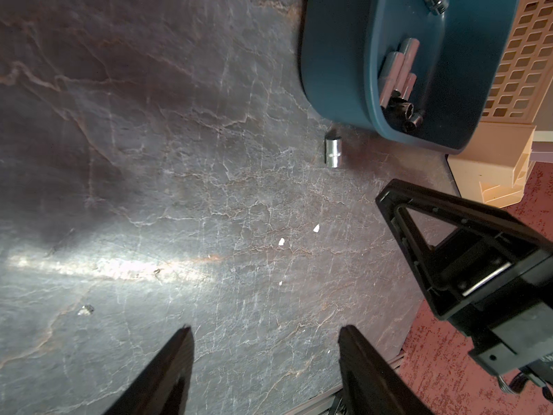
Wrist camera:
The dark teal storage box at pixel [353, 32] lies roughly 148 millimeters from the fingertips.
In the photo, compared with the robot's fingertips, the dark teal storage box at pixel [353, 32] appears higher.
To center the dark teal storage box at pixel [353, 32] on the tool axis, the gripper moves 47 millimeters right and 109 millimeters up.
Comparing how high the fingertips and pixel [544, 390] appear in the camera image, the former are higher.
